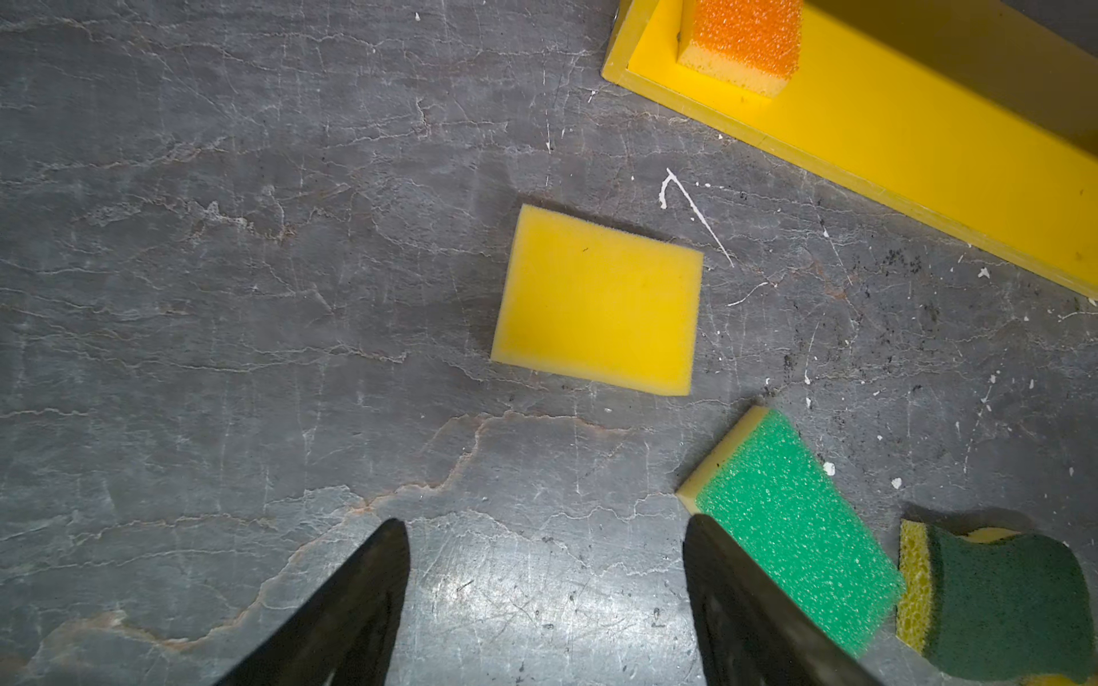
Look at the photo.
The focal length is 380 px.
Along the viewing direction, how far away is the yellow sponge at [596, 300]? 18.5 cm
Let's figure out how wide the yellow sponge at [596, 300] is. 9.8 cm
